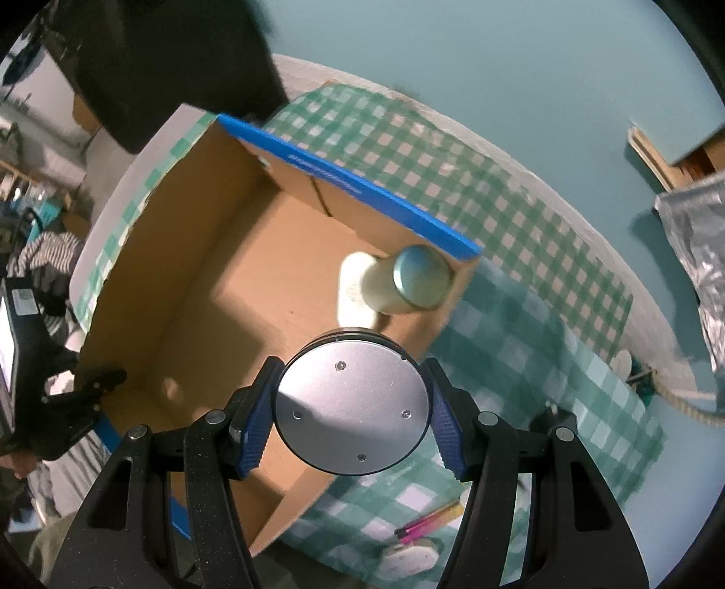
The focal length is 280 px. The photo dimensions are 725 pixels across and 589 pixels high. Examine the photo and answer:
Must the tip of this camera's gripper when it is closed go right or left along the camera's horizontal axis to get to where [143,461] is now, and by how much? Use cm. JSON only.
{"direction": "left", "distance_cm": 5.8}

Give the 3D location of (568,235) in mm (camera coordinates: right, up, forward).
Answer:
(550, 146, 540)

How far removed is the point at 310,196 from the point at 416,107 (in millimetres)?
581

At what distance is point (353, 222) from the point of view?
0.767ft

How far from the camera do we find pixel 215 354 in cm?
25.5

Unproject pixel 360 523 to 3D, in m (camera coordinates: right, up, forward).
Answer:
(0.010, -0.241, 0.219)

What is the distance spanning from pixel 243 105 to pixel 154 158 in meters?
0.639

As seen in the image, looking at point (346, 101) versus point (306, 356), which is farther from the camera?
point (346, 101)

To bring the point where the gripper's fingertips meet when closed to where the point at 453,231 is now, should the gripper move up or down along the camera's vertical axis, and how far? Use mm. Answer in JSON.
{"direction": "up", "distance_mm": 70}

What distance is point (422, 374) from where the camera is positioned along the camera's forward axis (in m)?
0.101

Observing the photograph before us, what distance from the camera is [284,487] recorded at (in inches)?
9.08

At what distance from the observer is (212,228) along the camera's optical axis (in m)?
0.253

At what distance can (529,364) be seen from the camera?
8.99 inches

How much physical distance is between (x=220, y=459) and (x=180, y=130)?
435 millimetres

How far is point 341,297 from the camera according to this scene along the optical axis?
0.226m

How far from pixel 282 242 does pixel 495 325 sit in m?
0.219

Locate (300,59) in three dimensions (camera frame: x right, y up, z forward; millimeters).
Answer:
(-161, 739, 641)

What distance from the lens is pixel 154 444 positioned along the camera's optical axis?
6.1 cm

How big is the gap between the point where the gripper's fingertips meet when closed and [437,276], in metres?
0.082

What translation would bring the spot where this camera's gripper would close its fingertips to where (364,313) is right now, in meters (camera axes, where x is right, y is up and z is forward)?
(0.009, 0.021, 0.093)

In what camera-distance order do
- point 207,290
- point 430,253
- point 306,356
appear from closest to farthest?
1. point 306,356
2. point 430,253
3. point 207,290

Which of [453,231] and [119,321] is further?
[119,321]

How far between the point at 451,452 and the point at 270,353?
208 millimetres

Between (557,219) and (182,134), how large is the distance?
2.630ft

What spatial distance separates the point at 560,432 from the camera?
0.061m

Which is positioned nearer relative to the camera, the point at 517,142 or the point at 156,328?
the point at 156,328

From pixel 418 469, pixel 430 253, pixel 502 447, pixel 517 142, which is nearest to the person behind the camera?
pixel 502 447
